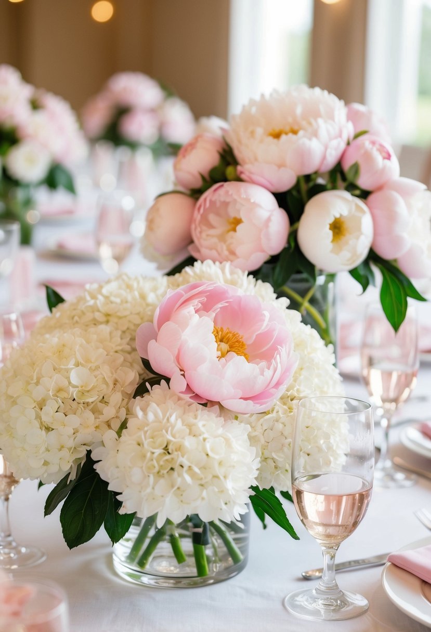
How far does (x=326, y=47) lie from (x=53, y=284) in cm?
344

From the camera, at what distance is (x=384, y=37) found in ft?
14.8

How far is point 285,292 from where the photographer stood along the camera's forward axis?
3.29 ft

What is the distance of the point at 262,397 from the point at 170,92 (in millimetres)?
3395

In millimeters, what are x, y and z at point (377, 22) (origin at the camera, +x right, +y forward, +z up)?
(922, 4441, 1674)

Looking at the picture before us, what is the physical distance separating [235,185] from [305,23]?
497 centimetres

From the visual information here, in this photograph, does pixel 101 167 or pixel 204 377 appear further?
pixel 101 167

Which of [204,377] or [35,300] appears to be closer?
[204,377]

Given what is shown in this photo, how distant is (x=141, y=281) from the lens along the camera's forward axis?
79 cm

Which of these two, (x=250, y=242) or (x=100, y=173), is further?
(x=100, y=173)

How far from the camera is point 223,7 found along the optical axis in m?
5.83

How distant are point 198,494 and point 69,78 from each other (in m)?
7.17

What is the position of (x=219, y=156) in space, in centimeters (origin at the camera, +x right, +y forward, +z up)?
(0, 102, 21)

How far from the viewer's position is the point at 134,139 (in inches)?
134

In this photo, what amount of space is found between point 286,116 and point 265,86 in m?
5.27

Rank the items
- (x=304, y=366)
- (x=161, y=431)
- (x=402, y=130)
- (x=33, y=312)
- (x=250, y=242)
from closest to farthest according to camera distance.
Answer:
(x=161, y=431) < (x=304, y=366) < (x=250, y=242) < (x=33, y=312) < (x=402, y=130)

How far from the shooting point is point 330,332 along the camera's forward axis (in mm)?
1018

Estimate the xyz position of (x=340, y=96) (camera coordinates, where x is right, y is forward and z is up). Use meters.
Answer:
(0.74, 4.64, 1.31)

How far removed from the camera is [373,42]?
4.47m

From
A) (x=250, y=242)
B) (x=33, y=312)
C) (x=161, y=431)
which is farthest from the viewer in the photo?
(x=33, y=312)

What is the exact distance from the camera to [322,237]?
36.2 inches

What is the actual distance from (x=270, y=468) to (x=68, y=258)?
5.05 feet

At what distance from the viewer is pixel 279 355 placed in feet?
2.12
